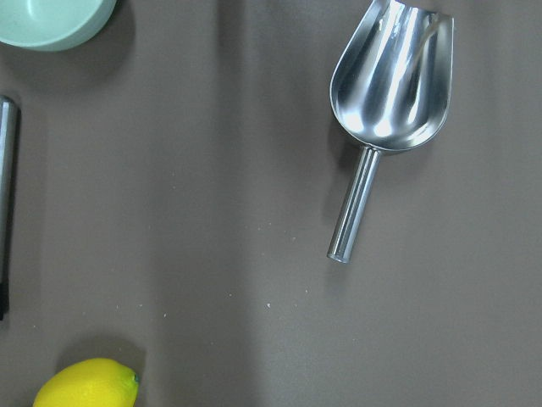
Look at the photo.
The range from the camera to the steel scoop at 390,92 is 0.337m.
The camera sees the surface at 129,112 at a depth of 0.368m.
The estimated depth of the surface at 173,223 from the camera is 0.366m.
